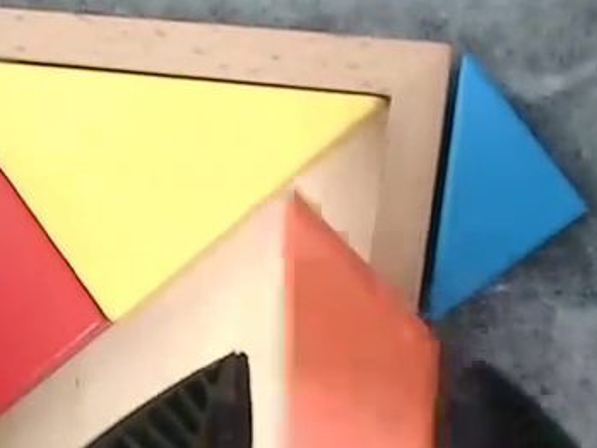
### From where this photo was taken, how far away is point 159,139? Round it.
It's 0.16 m away.

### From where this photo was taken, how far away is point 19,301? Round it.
It's 0.17 m away.

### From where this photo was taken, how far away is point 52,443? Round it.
It's 0.17 m away.

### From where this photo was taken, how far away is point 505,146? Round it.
It's 0.14 m away.

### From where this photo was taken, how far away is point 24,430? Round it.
It's 0.18 m away.

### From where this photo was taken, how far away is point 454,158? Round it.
It's 0.14 m away.

